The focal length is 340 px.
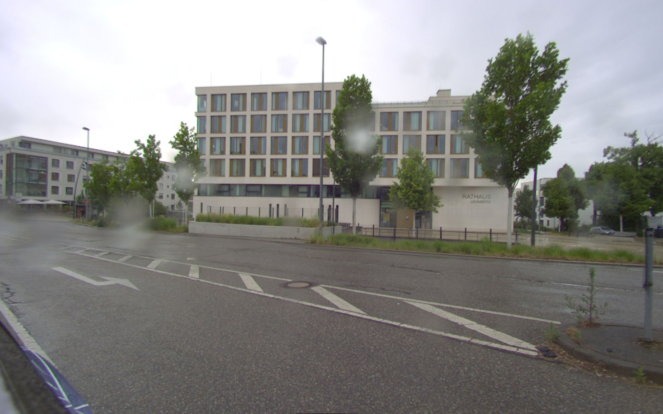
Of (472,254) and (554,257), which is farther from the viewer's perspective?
(472,254)

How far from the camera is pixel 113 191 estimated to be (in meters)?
30.5

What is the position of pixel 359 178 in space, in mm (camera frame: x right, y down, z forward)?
(1548, -1249, 15943)

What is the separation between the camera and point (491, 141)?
41.9ft

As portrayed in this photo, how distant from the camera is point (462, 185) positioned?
4761 cm

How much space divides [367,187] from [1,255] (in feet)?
49.0

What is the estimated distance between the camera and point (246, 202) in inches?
2060

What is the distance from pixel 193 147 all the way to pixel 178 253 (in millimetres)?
13411

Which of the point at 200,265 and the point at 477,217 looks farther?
the point at 477,217

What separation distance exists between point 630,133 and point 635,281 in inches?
2321

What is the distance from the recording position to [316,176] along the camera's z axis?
2005 inches

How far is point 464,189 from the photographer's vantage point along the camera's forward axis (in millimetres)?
48828

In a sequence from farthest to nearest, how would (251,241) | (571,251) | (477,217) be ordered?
(477,217) > (251,241) > (571,251)

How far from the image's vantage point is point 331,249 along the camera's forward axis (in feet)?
47.6

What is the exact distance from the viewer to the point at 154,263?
1034cm

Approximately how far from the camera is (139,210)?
63.9 m

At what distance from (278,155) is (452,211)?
26.7 metres

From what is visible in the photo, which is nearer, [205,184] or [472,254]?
[472,254]

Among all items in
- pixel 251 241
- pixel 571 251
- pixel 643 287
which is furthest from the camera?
pixel 251 241

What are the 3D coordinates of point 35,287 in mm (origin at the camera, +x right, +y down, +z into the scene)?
(-6034, 1644, 7138)

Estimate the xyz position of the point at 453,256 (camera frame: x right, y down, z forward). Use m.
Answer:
(4.40, 1.69, 11.89)

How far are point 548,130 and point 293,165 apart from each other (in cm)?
4048

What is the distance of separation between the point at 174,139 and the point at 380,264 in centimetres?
1948
